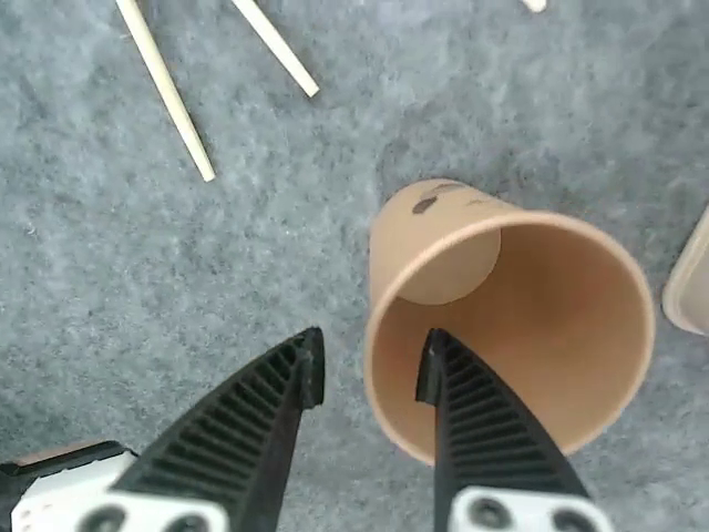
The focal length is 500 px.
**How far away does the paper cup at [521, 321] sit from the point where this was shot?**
0.18 m

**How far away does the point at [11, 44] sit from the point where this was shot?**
0.17 m

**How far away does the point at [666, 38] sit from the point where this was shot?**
0.18 m

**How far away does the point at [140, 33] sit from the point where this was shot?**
0.17 m

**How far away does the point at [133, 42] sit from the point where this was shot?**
0.17 m

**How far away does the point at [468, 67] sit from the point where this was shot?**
0.18 m

